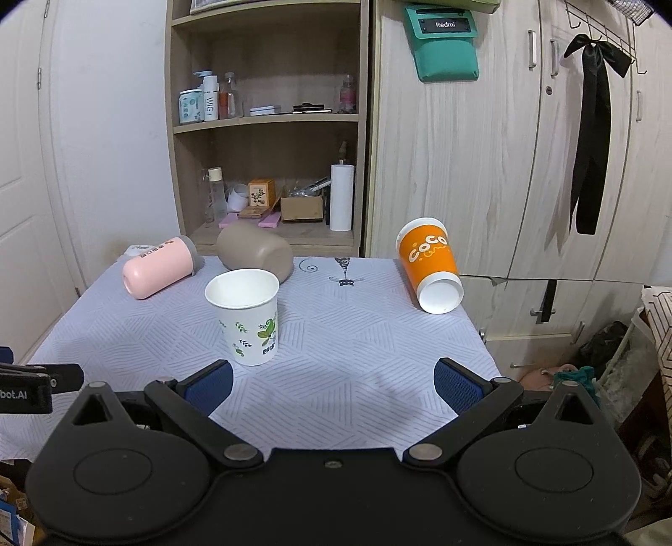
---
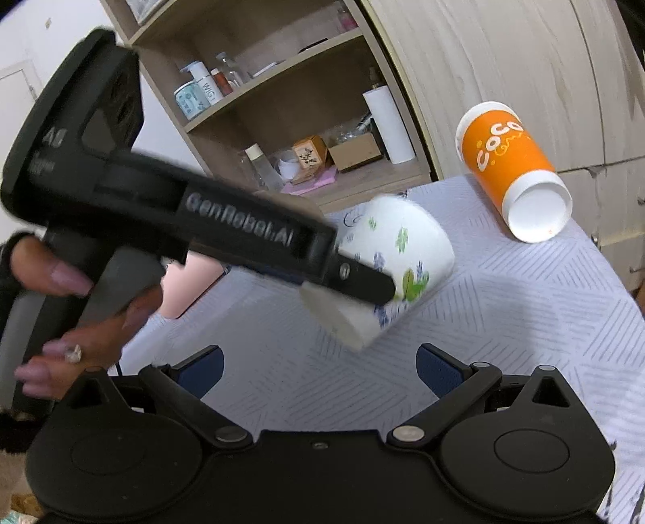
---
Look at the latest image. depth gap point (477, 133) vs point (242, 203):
0.147 meters.
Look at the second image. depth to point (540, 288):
0.164 meters.
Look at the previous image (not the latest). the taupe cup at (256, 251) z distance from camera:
0.395 meters.
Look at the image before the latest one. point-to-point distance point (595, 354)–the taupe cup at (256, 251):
1.129 meters.
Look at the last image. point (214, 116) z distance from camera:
0.666 meters.
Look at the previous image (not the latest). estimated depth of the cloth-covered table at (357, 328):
0.364 meters.
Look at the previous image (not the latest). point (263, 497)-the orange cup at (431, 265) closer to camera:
Point (263, 497).
